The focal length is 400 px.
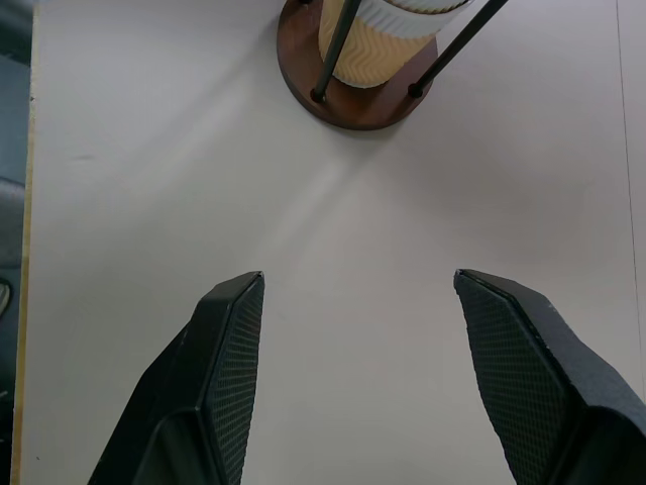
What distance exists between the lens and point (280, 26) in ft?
0.800

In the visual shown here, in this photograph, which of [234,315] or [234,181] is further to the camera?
[234,181]

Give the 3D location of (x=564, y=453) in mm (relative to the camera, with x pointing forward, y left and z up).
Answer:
(60, -38, -32)

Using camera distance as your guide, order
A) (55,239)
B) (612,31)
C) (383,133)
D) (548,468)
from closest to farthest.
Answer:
(548,468), (55,239), (383,133), (612,31)

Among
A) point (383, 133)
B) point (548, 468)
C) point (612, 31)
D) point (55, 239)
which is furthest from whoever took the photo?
point (612, 31)

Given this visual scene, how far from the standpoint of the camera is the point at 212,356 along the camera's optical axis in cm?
6.5

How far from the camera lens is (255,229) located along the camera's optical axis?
23.6 centimetres

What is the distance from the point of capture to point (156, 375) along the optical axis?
64 millimetres

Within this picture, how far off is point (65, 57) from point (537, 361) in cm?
26.9

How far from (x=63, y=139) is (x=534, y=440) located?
25.0cm

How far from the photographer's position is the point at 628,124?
1.021 feet

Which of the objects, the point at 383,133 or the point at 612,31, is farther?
the point at 612,31

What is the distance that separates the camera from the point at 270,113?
0.246 meters

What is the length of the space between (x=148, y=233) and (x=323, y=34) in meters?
0.149

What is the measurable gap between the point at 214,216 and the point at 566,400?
20.2 centimetres

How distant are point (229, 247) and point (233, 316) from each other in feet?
0.530

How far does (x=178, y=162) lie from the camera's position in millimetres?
230

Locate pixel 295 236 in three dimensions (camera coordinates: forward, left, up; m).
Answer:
(0.240, 0.014, 0.003)

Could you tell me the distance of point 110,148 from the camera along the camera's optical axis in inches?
8.78

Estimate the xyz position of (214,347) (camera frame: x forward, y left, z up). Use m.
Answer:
(0.067, 0.017, -0.018)

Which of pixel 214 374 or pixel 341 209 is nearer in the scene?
pixel 214 374

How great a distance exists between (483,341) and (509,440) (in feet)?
0.066

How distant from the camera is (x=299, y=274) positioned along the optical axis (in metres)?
0.238
